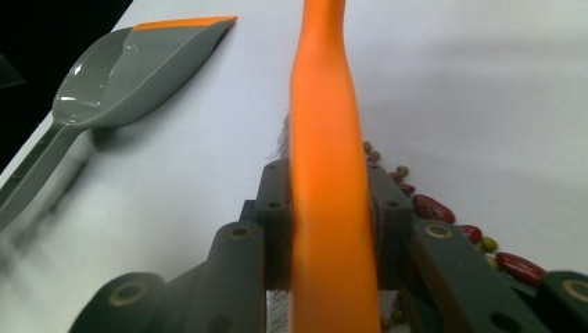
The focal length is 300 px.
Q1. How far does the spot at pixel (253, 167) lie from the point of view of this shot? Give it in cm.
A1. 17.6 cm.

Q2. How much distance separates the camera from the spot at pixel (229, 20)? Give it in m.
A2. 0.254 m.

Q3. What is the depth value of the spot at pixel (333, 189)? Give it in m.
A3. 0.077 m.

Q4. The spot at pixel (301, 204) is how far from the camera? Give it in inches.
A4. 3.1 in.

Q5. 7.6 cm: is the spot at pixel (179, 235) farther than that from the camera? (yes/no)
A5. Yes.

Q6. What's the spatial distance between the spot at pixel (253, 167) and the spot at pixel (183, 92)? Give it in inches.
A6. 4.7 in.

